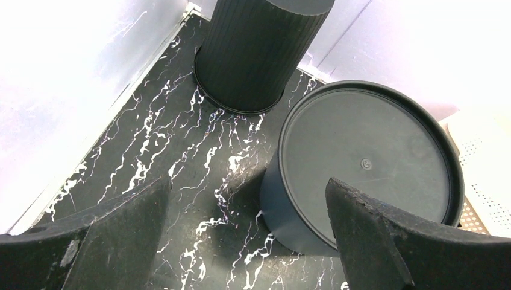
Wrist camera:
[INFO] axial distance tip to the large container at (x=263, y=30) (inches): 13.1
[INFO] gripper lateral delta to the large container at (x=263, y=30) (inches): right: 0.8
